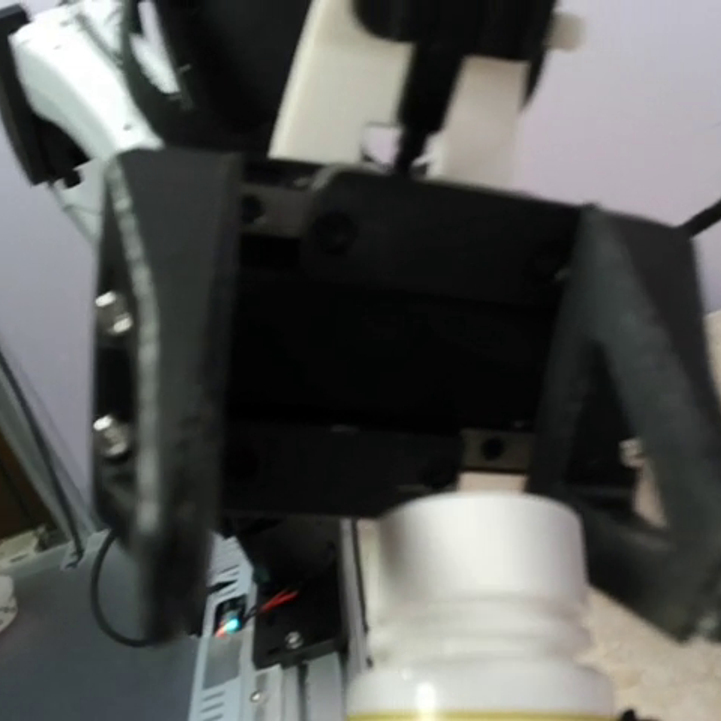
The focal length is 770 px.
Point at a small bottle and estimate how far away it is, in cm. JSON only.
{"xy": [478, 589], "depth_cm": 8.4}
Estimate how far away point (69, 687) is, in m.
0.531
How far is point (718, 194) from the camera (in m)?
0.778
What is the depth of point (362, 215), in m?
0.127
